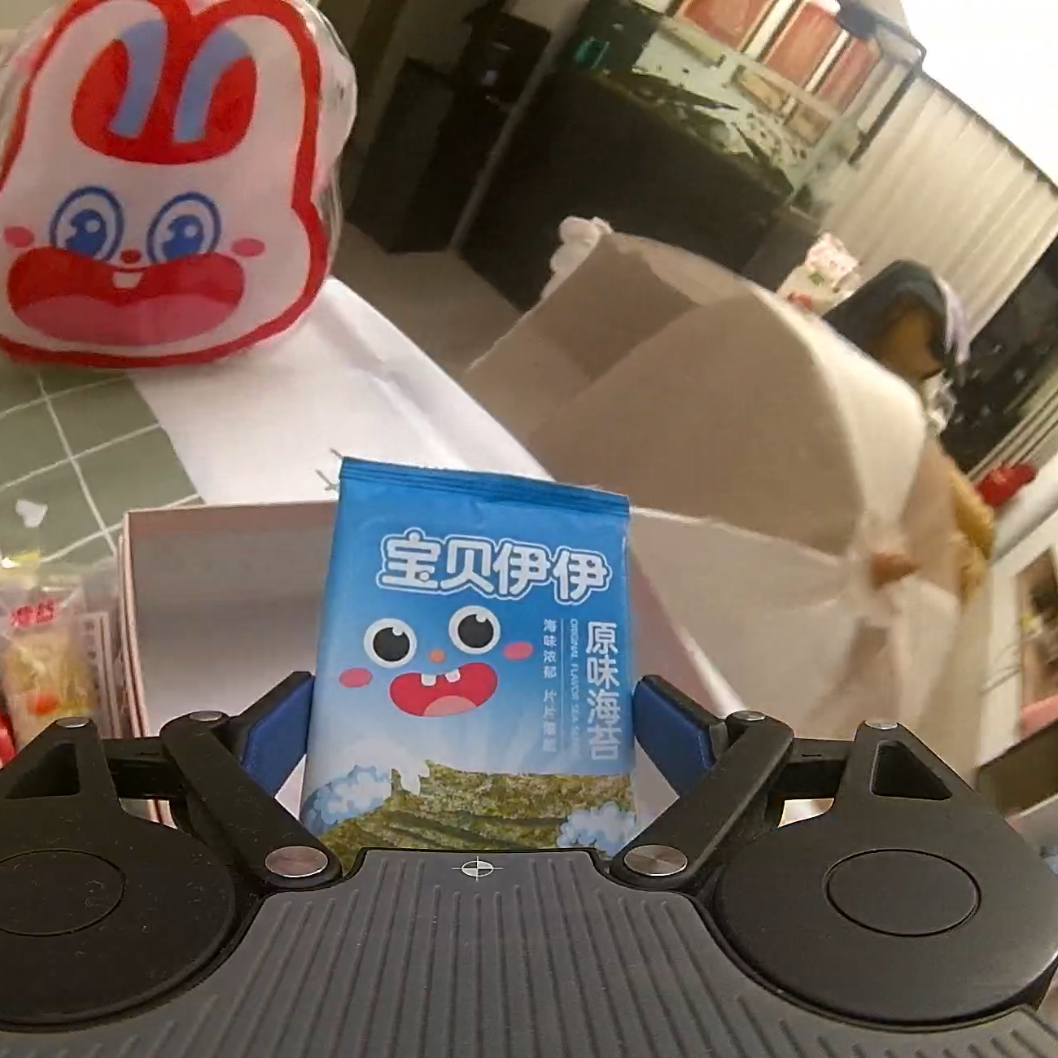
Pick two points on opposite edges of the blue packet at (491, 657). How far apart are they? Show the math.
Real size ≈ 7.5 cm
Edge pixels: (318, 661), (630, 655)
Size in pixels = √((630 − 318)² + (661 − 655)²) = 312 px
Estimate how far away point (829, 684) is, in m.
0.38
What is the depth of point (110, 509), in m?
0.23
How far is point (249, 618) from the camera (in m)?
0.23
